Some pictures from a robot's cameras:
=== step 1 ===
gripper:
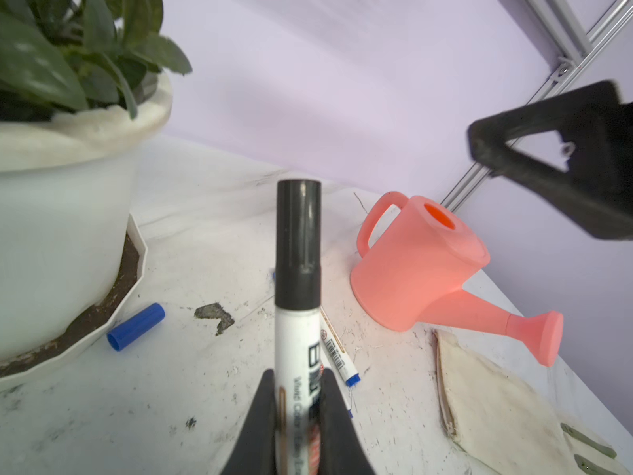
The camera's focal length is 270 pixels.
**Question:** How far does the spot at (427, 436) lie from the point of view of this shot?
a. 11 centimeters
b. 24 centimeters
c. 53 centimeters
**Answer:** b.

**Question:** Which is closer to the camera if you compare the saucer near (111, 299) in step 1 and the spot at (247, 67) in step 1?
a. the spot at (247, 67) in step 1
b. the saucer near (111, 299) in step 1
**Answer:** b.

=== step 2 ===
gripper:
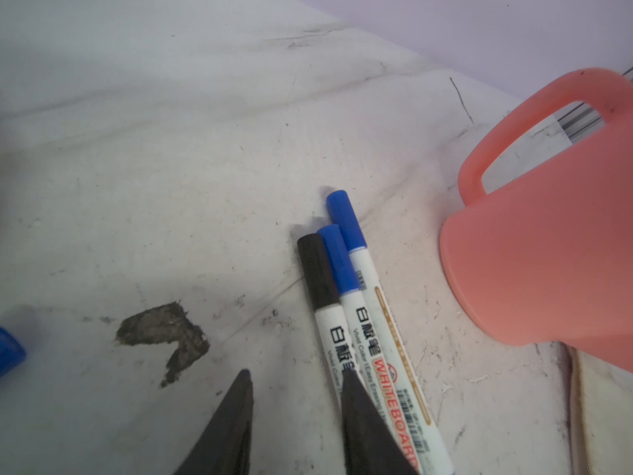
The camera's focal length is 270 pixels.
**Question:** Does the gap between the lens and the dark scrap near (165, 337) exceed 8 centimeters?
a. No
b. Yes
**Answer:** b.

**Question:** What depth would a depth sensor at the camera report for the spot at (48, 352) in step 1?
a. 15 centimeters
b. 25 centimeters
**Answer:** a.

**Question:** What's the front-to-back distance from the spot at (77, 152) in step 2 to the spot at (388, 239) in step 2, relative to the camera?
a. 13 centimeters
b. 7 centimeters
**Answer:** b.

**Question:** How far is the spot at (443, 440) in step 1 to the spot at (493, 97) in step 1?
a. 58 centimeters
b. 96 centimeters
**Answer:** a.

